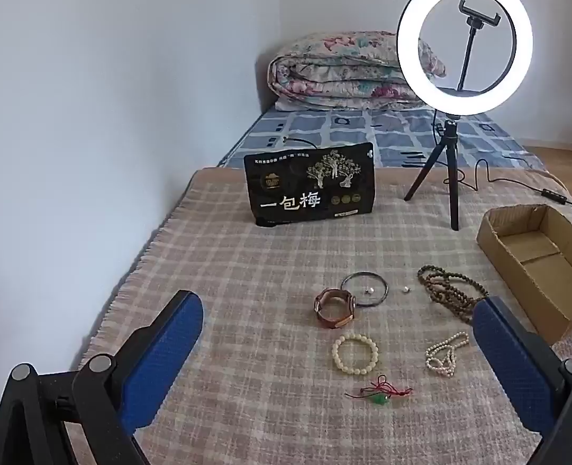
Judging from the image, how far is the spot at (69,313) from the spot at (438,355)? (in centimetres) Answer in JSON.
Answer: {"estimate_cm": 52.1}
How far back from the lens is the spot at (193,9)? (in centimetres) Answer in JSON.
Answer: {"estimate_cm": 66.7}
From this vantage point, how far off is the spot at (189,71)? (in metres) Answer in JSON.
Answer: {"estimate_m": 0.720}
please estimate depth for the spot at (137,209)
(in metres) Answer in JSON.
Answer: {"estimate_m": 0.589}
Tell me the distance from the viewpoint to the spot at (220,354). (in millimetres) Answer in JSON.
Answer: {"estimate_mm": 407}
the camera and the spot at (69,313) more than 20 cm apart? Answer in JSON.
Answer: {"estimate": true}
